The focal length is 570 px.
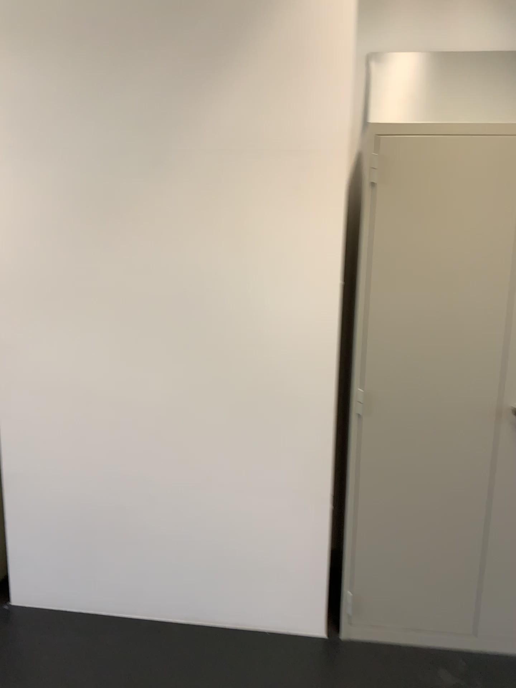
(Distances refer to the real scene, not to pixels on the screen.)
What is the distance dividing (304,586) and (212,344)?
1005 millimetres

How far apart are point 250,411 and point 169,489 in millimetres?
455

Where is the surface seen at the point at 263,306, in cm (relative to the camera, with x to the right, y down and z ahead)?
(2, -11, 204)

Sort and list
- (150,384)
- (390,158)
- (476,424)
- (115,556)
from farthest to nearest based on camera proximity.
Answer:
1. (115,556)
2. (150,384)
3. (476,424)
4. (390,158)

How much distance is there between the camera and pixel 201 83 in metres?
1.92

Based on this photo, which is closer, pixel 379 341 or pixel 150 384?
pixel 379 341

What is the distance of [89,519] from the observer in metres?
2.28

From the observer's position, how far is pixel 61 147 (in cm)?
202

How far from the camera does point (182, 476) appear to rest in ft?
7.20

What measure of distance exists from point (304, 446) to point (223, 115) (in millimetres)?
1196

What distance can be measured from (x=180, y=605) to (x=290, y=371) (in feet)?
3.50

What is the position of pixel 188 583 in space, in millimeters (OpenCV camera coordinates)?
(-273, 979, 2277)

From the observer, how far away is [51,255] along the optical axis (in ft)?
6.88

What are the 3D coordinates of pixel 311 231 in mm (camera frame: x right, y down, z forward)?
(188, -361, 1968)

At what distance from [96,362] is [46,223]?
54 centimetres

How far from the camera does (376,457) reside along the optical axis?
81.3 inches

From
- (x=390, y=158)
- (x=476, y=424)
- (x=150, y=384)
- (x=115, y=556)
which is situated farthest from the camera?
(x=115, y=556)

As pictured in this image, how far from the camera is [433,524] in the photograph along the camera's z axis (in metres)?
2.09

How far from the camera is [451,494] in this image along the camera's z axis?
2.06 metres

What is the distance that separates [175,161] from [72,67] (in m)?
0.47

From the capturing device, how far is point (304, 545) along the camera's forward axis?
2186 mm

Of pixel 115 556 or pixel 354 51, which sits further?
pixel 115 556
